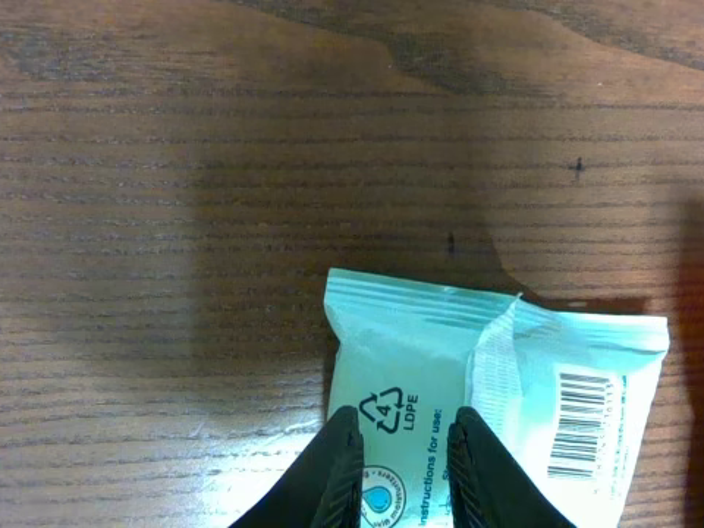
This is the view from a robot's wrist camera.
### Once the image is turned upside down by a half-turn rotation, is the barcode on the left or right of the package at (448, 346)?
left

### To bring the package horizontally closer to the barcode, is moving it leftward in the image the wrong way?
yes

